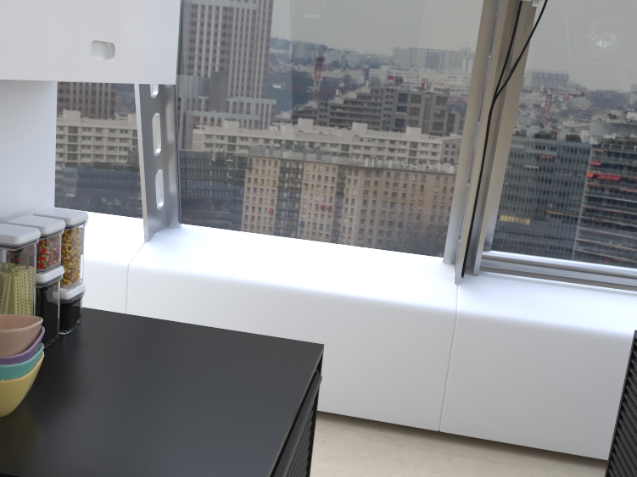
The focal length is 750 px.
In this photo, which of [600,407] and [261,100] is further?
[261,100]

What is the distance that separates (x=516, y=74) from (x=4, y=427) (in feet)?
8.67

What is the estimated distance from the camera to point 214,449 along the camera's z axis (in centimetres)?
143

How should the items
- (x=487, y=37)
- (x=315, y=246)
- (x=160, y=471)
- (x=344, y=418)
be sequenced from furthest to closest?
(x=315, y=246)
(x=344, y=418)
(x=487, y=37)
(x=160, y=471)

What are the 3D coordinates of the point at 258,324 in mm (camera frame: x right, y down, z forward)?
(-282, 404, 3498)

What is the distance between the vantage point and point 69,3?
138cm

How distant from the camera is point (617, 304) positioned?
3.46 metres

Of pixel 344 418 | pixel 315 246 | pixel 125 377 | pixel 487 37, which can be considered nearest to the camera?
pixel 125 377

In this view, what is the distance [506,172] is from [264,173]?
1.17 meters

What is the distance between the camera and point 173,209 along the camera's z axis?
3946 mm

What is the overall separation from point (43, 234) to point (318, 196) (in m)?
2.16

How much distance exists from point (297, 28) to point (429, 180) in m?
0.95

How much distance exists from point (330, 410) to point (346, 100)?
57.3 inches

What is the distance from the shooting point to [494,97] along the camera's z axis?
3.18 meters

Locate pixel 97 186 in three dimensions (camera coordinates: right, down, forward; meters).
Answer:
(-1.19, -0.28, 3.99)

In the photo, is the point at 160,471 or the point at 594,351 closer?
the point at 160,471

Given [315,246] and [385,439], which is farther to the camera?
[315,246]

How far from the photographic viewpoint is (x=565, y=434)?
3375 millimetres

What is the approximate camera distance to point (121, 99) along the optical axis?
3737 millimetres

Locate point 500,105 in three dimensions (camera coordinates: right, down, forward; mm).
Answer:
(793, -581, 3344)

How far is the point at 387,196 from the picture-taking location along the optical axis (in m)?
3.73

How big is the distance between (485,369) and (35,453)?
7.87 feet

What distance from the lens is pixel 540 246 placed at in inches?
146
